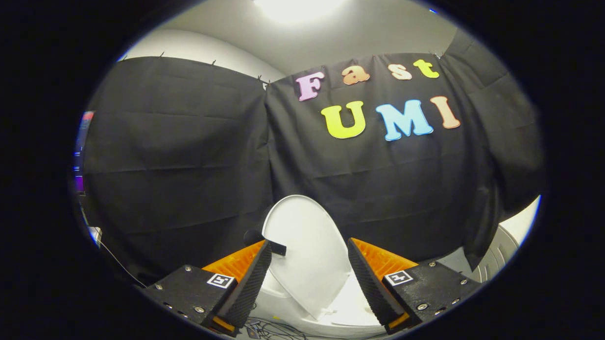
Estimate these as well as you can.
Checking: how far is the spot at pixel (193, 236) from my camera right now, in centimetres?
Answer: 70.7 cm
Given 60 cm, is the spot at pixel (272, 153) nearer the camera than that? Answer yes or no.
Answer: no
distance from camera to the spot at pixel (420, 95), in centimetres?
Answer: 82.4 cm
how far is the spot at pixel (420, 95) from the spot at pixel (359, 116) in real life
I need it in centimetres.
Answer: 55.6 cm
